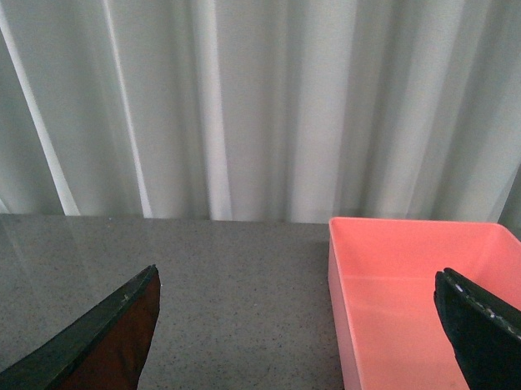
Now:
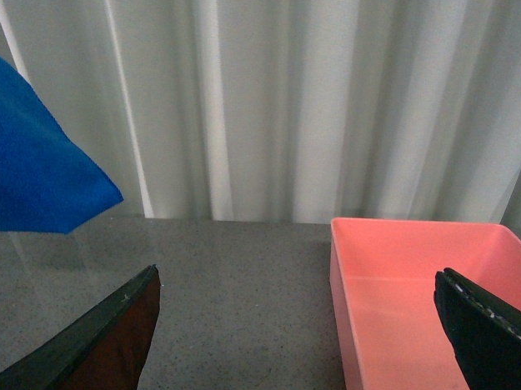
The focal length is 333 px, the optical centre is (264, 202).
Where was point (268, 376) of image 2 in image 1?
[266, 375]
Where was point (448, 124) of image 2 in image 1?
[445, 124]
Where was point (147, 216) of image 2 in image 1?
[145, 216]
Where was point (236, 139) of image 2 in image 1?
[234, 139]
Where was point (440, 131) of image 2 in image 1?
[438, 130]
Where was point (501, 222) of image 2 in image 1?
[499, 221]
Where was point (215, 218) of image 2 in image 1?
[214, 218]
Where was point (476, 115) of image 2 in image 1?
[474, 115]
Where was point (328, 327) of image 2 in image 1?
[326, 327]
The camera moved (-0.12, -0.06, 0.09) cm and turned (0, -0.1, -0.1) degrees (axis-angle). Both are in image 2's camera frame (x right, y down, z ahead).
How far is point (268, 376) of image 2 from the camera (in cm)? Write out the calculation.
Match in image 1: (266, 375)
Lens distortion: small
Corrected for the turn = (266, 375) rotated by (0, 0.1, 0.1) degrees = (266, 375)
Disparity in x = 266 - 268 = -2 px, too small to triangulate
Depth: about 38.6 cm
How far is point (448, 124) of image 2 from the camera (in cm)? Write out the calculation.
Match in image 1: (445, 124)
Lens distortion: small
Corrected for the turn = (445, 124) rotated by (0, 0.1, 0.1) degrees = (446, 124)
Disparity in x = 446 - 448 = -2 px, too small to triangulate
Depth: about 58.5 cm
